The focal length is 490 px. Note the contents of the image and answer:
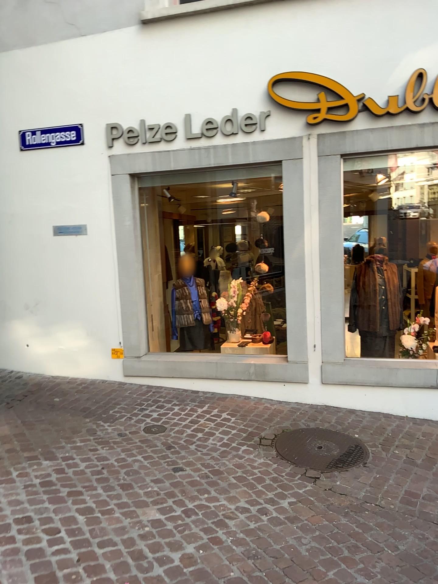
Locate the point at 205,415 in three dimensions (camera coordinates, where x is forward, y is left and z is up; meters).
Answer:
(4.34, 0.13, -1.12)

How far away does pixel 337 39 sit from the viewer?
423 cm

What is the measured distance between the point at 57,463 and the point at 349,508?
6.20 feet

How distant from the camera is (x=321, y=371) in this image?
4582 millimetres

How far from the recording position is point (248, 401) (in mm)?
4703

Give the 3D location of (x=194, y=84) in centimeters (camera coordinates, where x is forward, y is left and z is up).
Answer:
(461, 25, 196)

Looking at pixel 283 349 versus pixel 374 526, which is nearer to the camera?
pixel 374 526

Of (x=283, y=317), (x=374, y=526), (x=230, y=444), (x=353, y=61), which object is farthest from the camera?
(x=283, y=317)

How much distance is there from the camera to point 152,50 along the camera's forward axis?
15.3 feet

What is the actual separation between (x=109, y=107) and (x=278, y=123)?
1.76 meters

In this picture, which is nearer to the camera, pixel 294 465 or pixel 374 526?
pixel 374 526

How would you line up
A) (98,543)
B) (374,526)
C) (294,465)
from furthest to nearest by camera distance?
(294,465) > (374,526) > (98,543)

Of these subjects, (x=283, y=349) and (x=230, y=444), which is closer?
(x=230, y=444)

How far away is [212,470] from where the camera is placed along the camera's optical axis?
10.8ft

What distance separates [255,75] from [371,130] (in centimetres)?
117

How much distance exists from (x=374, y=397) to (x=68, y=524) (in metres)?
2.95

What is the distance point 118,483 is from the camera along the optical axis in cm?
300

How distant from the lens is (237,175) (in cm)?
477

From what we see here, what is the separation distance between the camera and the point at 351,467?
343cm

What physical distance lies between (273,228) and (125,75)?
2116 mm

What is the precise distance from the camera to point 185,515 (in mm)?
2689

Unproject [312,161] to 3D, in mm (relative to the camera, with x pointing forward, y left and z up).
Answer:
(4395, -839, 1162)

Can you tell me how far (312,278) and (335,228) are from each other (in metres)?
0.50
